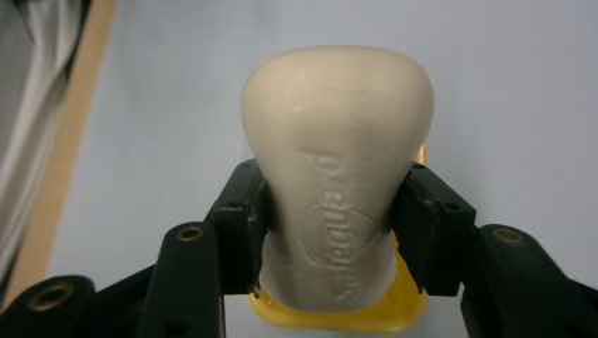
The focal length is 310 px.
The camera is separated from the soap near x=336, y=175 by 7.4 centimeters.
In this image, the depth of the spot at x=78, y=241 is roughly 18.6 centimeters.
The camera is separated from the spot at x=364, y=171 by 7.4 centimeters.
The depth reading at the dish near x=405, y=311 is 15.1 centimeters.
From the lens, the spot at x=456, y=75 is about 22.3 centimeters away.
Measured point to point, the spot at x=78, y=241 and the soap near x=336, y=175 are 18.7 centimeters apart.
